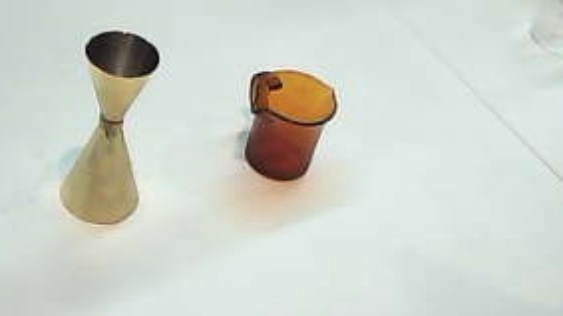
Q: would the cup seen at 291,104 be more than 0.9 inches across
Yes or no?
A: yes
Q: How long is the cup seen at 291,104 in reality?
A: 3.1 inches end to end.
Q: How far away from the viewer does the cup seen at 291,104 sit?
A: It's about 25.9 inches away.
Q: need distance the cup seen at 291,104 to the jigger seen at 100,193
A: Estimated: 6.1 inches.
